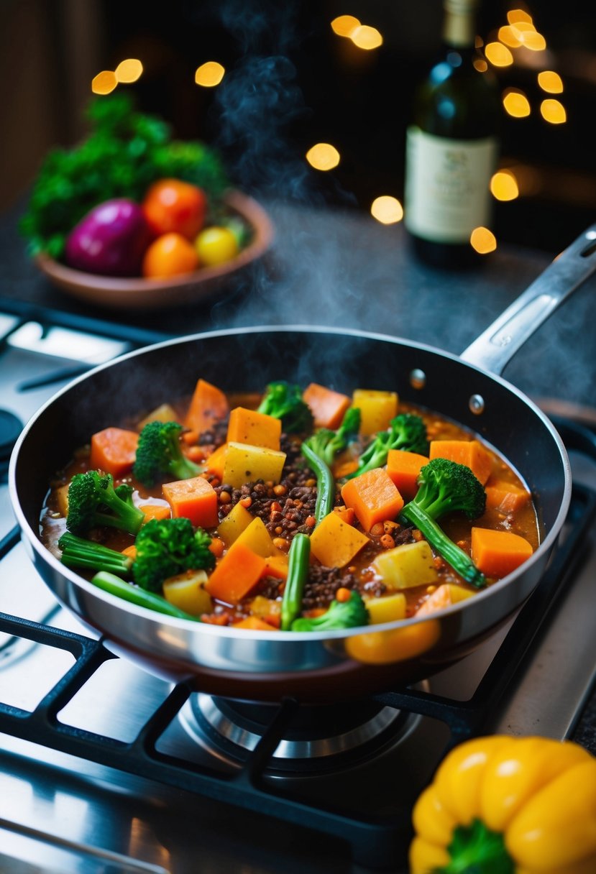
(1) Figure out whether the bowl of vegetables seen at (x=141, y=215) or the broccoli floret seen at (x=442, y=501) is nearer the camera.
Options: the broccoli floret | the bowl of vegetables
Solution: the broccoli floret
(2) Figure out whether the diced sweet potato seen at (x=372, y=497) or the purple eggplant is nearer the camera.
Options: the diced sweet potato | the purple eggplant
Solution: the diced sweet potato
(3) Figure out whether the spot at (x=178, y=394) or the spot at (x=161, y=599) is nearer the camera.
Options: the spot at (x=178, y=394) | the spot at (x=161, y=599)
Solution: the spot at (x=161, y=599)
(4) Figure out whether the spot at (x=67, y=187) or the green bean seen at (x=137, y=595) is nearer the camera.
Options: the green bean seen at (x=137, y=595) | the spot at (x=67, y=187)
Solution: the green bean seen at (x=137, y=595)
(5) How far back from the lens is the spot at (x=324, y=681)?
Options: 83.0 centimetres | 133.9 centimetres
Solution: 83.0 centimetres
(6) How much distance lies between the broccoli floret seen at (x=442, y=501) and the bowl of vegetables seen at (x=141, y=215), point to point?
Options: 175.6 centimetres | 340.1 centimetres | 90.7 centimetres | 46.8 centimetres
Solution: 46.8 centimetres
